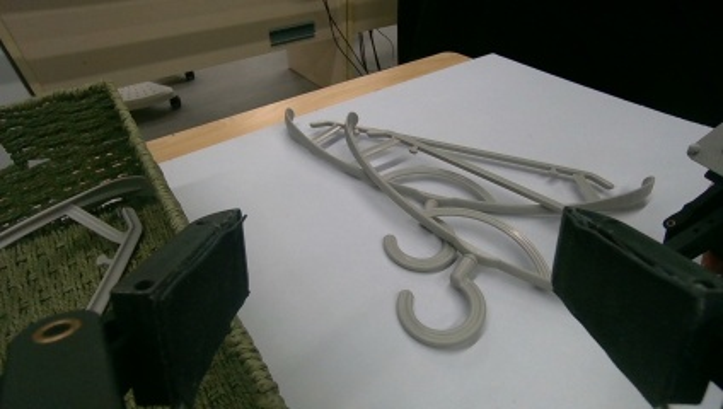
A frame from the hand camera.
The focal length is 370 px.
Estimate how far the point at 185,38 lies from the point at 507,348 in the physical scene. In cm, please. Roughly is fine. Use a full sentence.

From the point at 507,348 to the point at 185,38 it is 145 centimetres.

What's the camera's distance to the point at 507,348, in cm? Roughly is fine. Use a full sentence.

The distance from the camera to the point at 507,348 comes out to 26 centimetres.

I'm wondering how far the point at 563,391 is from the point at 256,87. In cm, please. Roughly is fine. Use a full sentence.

Between the point at 256,87 and the point at 563,391, the distance is 200 centimetres.

